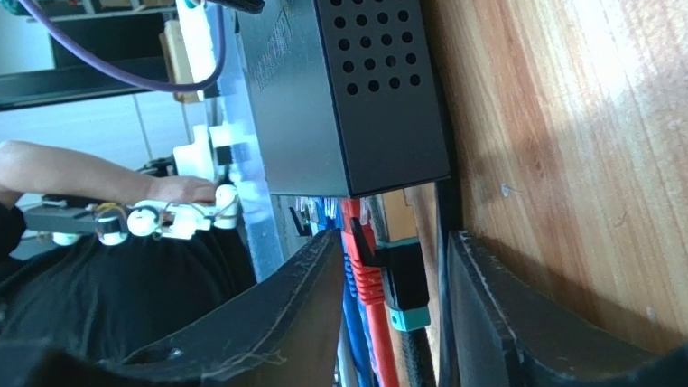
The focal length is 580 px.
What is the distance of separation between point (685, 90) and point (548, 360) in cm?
3.9

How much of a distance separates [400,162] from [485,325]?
0.155 ft

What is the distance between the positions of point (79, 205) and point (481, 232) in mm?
991

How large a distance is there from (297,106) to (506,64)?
0.069m

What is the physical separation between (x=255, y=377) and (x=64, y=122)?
4795 millimetres

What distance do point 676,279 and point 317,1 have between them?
0.091 metres

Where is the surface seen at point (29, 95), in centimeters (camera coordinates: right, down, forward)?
(-220.7, -69.6, 431.3)

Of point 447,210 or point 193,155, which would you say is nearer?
point 447,210

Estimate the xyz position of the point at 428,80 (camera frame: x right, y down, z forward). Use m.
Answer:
(0.020, -0.026, 0.133)

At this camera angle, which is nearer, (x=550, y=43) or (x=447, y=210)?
(x=550, y=43)

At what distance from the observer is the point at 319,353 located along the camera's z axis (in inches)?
4.43

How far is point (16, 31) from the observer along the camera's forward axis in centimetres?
494.4

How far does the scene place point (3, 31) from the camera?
4917 mm

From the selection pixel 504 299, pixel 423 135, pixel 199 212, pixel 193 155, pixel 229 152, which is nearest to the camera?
pixel 504 299

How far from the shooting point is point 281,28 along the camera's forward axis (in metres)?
0.175

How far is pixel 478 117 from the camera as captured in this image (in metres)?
0.130

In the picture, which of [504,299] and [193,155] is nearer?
[504,299]

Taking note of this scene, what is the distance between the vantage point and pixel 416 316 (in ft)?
0.457

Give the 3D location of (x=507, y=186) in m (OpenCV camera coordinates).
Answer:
(0.036, -0.001, 0.123)

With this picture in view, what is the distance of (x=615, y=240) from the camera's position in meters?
0.092

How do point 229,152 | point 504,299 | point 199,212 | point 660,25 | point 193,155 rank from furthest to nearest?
point 193,155
point 199,212
point 229,152
point 504,299
point 660,25

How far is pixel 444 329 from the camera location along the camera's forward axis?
6.14 inches

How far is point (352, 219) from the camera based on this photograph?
15.1 centimetres
